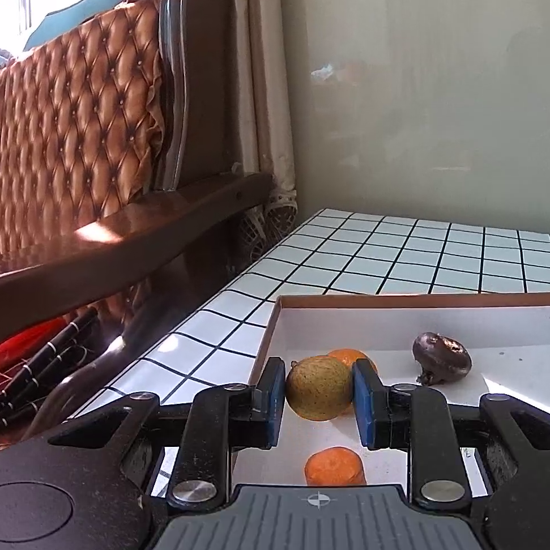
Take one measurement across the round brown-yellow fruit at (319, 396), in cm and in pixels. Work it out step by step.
Real size ≈ 2.1 cm
Opposite edges: (319, 355), (319, 421)
Size in the image = 421 - 355 = 66 px
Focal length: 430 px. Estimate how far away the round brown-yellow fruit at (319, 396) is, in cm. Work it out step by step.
Distance from the camera = focal length × real size / size in the image = 430 × 2.1 / 66 = 13.7 cm
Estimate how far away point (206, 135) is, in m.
0.530
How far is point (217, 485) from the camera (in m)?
0.063
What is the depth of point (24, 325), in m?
0.258
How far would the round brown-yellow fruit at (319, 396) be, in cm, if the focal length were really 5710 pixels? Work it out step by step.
Distance from the camera = focal length × real size / size in the image = 5710 × 2.1 / 66 = 181.7 cm
